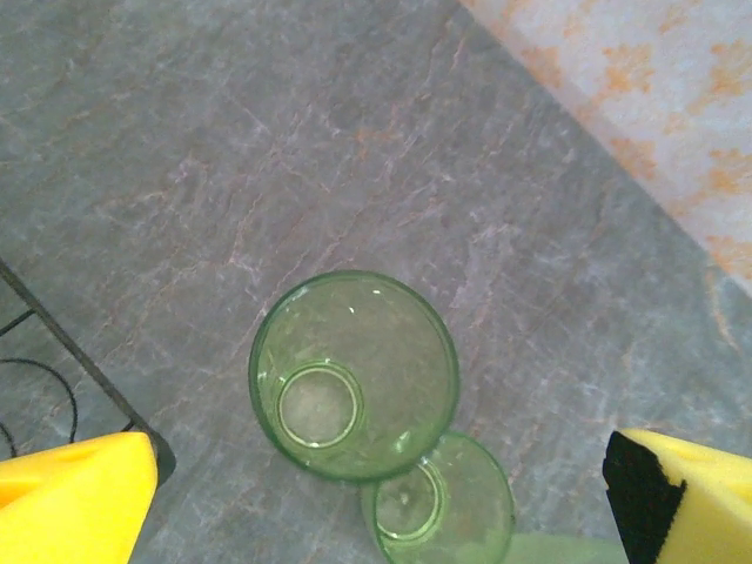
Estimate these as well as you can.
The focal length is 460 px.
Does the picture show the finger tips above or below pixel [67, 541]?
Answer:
Above
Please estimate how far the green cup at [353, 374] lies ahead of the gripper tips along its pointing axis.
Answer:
188 millimetres
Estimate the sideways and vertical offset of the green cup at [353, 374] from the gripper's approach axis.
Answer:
Left: 16 millimetres, down: 122 millimetres
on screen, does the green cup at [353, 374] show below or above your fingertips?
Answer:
Above
